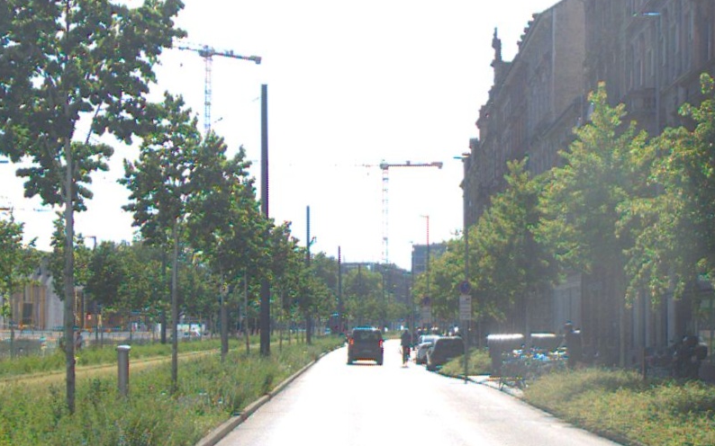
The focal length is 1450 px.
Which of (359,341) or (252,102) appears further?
(359,341)

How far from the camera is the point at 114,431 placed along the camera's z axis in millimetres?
14380

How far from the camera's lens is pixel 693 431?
19.5 metres

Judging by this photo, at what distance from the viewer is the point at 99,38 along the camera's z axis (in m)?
16.4

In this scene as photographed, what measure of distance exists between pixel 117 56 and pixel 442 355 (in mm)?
48792

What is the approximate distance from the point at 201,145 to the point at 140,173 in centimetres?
123

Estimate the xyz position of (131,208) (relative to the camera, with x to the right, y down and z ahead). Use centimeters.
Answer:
(-408, -25, 2649)

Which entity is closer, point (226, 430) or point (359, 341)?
point (226, 430)

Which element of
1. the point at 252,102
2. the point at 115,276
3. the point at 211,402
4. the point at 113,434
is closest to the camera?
the point at 113,434

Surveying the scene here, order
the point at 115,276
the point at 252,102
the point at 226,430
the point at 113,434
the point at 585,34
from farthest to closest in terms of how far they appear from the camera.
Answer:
the point at 115,276, the point at 585,34, the point at 252,102, the point at 226,430, the point at 113,434

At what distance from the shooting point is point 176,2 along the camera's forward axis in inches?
671

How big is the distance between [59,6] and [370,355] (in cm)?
5834

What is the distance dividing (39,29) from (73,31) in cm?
116

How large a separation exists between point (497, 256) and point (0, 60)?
42243 mm

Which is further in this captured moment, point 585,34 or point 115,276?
point 115,276

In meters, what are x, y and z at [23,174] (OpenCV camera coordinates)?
(-3.85, -0.53, 16.92)

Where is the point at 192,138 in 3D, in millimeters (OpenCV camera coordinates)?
(-2966, -1423, 26335)

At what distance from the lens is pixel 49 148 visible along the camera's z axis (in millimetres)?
16543

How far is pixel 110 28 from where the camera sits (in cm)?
1631

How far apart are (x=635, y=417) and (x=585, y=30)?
1968 inches

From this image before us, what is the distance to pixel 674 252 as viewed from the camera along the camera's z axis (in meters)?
25.9

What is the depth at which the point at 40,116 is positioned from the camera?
1612cm

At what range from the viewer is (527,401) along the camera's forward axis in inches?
1386
